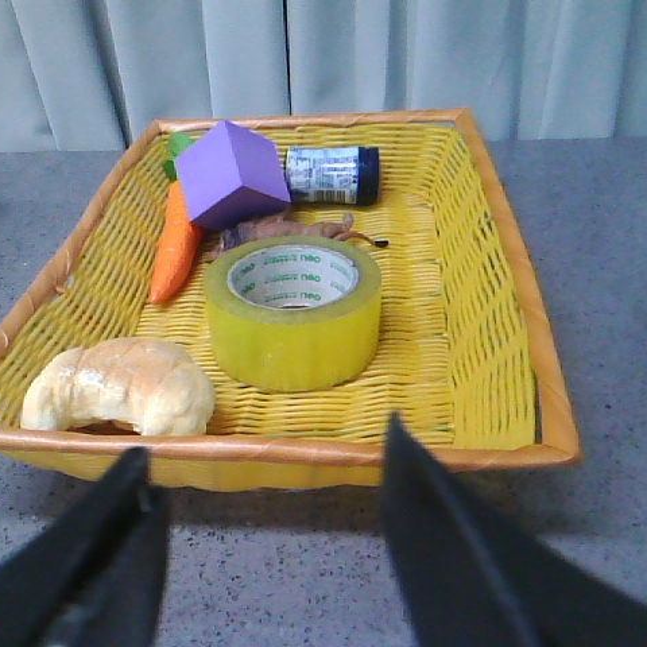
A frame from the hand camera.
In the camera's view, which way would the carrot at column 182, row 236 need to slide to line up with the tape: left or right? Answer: right
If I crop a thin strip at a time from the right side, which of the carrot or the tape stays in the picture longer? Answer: the carrot
